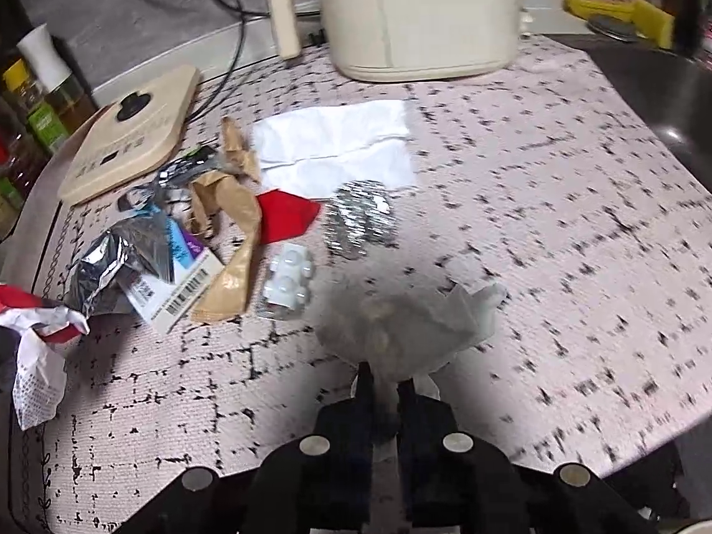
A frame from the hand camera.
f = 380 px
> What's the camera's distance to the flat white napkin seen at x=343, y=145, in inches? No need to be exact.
11
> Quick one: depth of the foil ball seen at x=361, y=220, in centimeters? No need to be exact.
22
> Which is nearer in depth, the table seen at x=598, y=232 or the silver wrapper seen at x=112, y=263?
silver wrapper
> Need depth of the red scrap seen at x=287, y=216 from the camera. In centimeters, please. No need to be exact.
25
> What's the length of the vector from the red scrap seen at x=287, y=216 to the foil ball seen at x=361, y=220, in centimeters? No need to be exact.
6
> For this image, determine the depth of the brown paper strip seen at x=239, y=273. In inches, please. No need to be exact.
9
